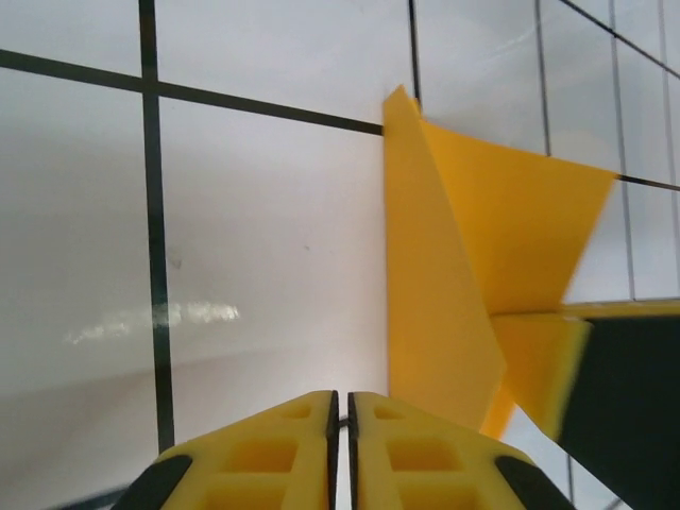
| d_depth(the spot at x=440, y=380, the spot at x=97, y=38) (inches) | 1.1 |
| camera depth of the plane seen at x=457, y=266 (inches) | 4.9 |
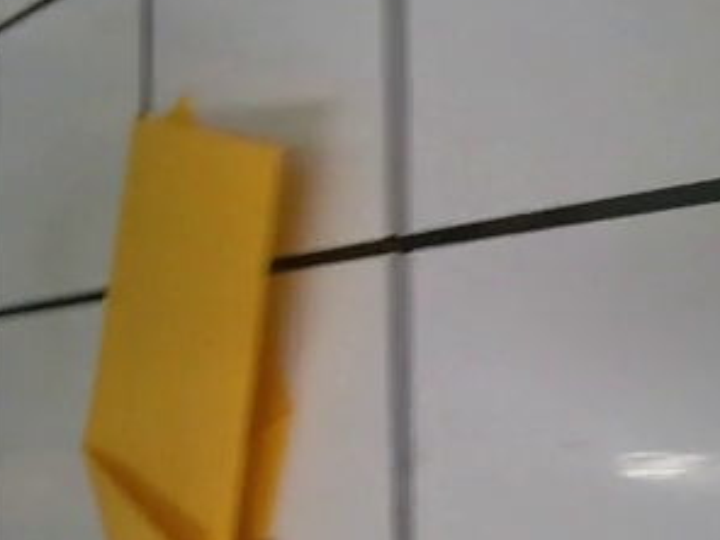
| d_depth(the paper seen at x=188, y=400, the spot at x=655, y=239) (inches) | 3.4 |
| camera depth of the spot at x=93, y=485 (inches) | 11.3 |
